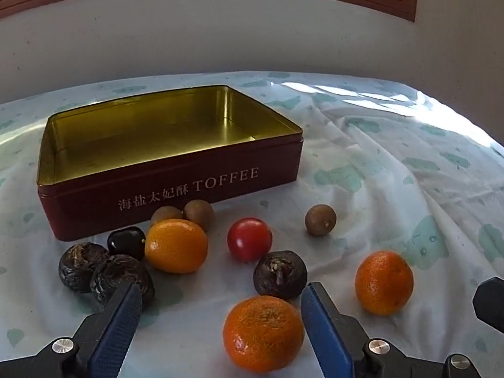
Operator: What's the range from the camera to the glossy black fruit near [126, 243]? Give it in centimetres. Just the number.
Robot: 19.0
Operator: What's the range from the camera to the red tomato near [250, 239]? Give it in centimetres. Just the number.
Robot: 19.2
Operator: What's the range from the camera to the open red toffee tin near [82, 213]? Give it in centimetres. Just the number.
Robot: 20.8
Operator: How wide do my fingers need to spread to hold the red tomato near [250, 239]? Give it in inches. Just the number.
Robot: 1.2
